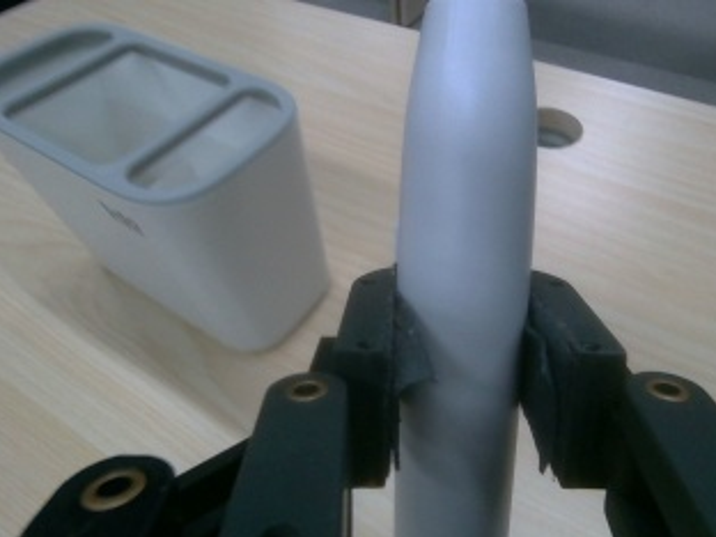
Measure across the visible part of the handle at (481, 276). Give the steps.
True size ≈ 2.4 cm
Endpoints: (395, 271), (528, 279)
Size in the image = sqrt((528 - 395)^2 + (279 - 271)^2) = 133 px
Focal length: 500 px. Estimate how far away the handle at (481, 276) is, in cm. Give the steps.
Depth = focal length * true size / size in the image = 500 * 2.4 / 133 = 9.0 cm
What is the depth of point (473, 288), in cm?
8.5
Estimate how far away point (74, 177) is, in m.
0.179
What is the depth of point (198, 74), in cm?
22.0
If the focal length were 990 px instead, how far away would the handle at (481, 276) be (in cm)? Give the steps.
Depth = focal length * true size / size in the image = 990 * 2.4 / 133 = 17.9 cm
